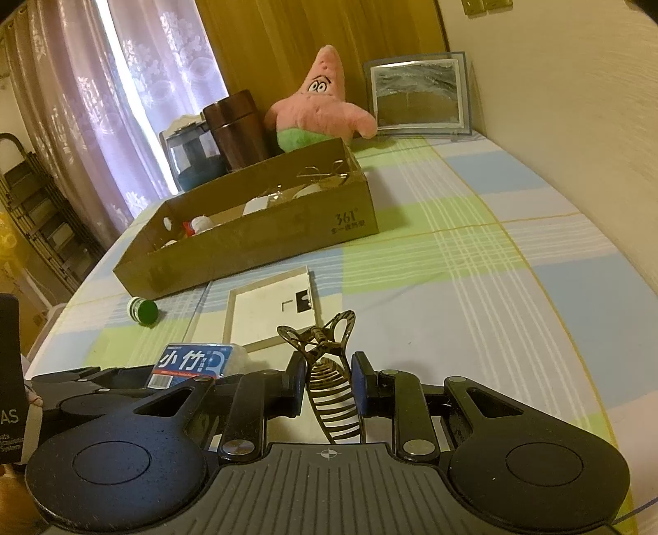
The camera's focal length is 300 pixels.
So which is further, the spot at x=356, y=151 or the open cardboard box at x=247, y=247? The spot at x=356, y=151 is deeper.
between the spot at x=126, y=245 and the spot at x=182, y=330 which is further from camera That would be the spot at x=126, y=245.
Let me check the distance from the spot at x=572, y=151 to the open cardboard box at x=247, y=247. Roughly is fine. 40 centimetres or so.
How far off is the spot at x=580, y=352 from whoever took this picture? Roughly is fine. About 16 centimetres.
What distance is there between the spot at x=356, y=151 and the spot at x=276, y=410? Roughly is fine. roughly 56 centimetres
